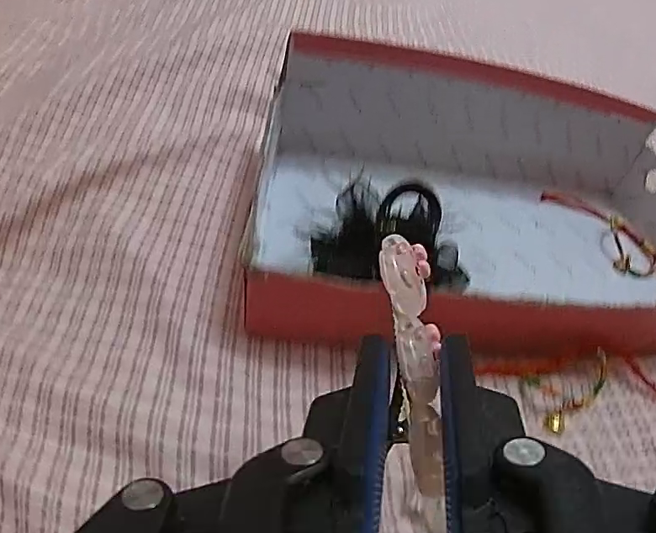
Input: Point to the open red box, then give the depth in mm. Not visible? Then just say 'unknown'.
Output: (471,317), 219 mm
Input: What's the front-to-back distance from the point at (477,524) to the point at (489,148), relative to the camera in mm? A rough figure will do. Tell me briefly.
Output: The front-to-back separation from the point at (477,524) back to the point at (489,148) is 280 mm.
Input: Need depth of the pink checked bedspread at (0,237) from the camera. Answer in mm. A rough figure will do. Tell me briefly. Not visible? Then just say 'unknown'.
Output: The pink checked bedspread at (0,237) has a depth from the camera of 242 mm.
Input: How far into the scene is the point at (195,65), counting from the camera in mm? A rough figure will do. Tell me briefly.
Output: The point at (195,65) is at a depth of 378 mm.
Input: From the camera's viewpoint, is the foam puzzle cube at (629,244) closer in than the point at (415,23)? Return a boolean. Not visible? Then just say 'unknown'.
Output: unknown
